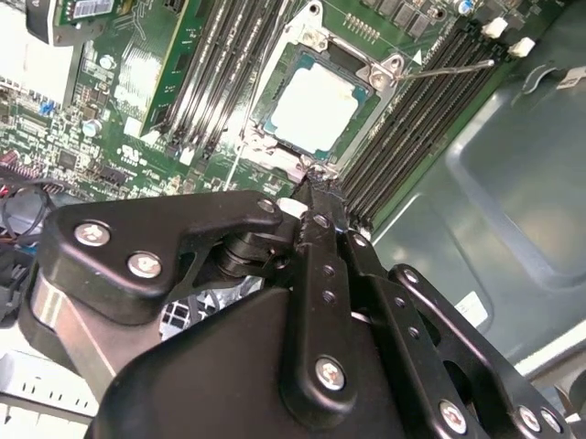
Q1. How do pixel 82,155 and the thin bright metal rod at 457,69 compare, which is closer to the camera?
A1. thin bright metal rod at 457,69

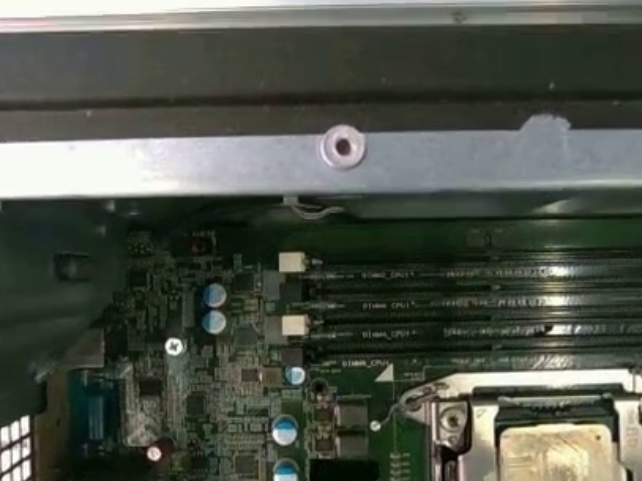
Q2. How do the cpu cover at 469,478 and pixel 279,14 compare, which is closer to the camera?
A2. cpu cover at 469,478

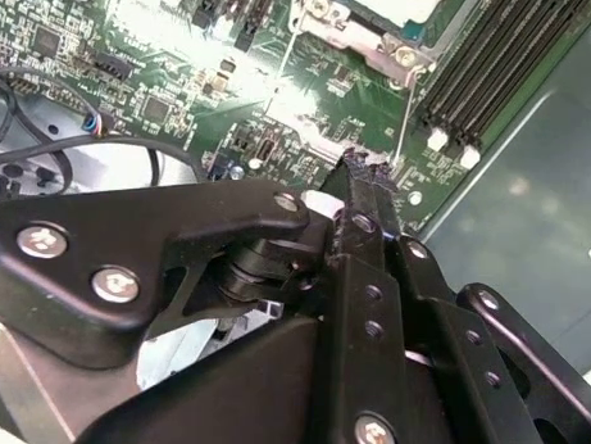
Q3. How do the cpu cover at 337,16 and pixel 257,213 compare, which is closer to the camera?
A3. pixel 257,213

